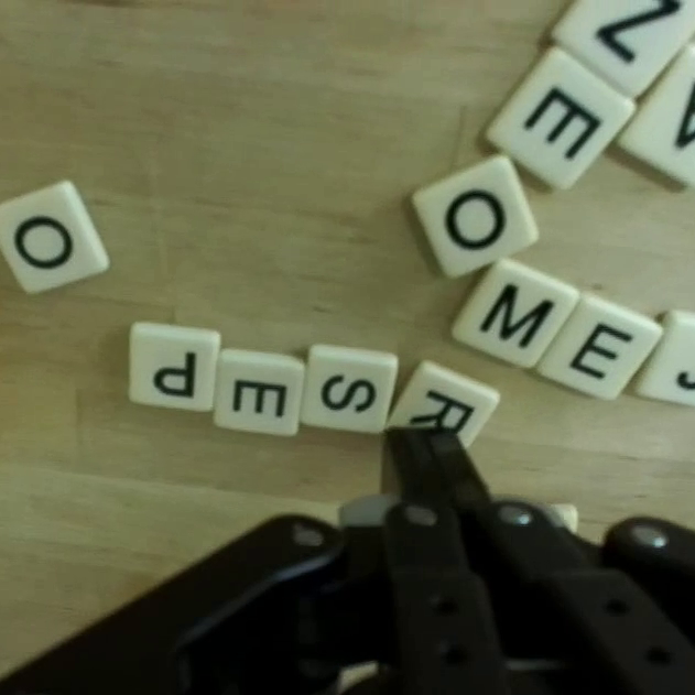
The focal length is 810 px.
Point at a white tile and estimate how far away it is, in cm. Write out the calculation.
Location: (565, 113)
Endpoints: (517, 89), (602, 151)
Apparent size = sqrt((602 - 517)**2 + (151 - 89)**2) = 105 px
Real size ~ 1.9 cm
Depth = focal length * real size / apparent size = 810 * 1.9 / 105 = 14.7 cm
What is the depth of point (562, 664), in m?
0.096
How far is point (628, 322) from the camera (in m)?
0.160
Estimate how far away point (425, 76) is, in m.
0.142
